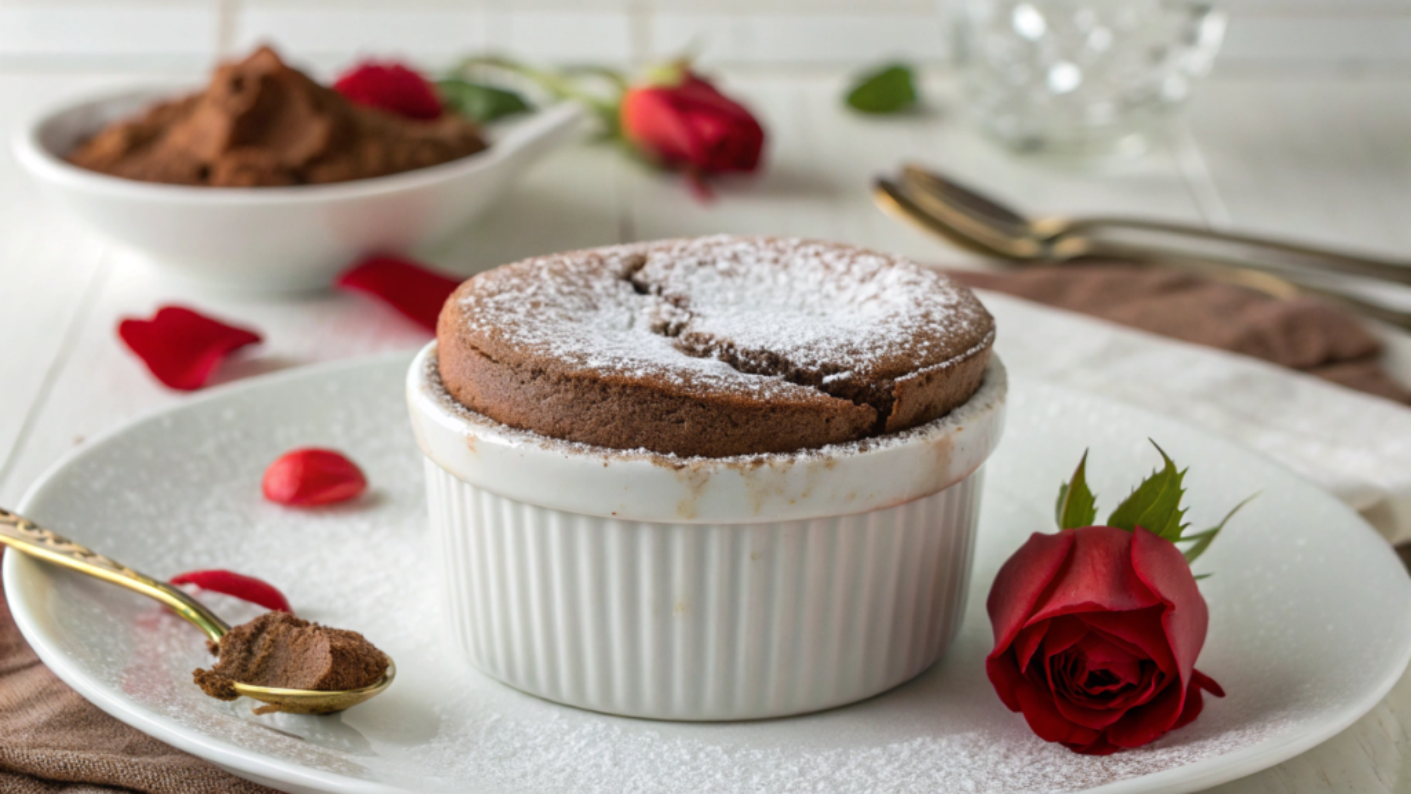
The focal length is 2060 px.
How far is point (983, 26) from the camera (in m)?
0.642
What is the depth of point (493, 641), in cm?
34.5
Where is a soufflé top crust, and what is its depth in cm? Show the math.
Position in the image: (711, 346)
Edges: (441, 346), (991, 342)
Size in pixels = sqrt((991 - 441)^2 + (346 - 342)^2) = 550 px
Actual size ≈ 9.0 cm
Depth = focal length * actual size / size in pixels = 2060 * 9.0 / 550 = 33.7 cm
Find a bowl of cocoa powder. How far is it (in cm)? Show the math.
Position in the image: (272, 172)
Edges: (21, 164), (568, 138)
Size in pixels = sqrt((568 - 21)^2 + (164 - 138)^2) = 548 px
Actual size ≈ 14.0 cm
Depth = focal length * actual size / size in pixels = 2060 * 14.0 / 548 = 52.6 cm
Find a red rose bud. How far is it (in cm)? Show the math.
Position in the image: (1098, 637)
Edges: (1036, 532), (1158, 736)
Size in pixels = sqrt((1158 - 1036)^2 + (736 - 532)^2) = 238 px
Actual size ≈ 3.7 cm
Depth = focal length * actual size / size in pixels = 2060 * 3.7 / 238 = 32.0 cm
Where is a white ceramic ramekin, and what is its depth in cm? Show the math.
Position in the image: (703, 560)
Edges: (445, 556), (970, 564)
Size in pixels = sqrt((970 - 445)^2 + (564 - 556)^2) = 525 px
Actual size ≈ 8.5 cm
Depth = focal length * actual size / size in pixels = 2060 * 8.5 / 525 = 33.4 cm
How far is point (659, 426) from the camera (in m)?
0.319
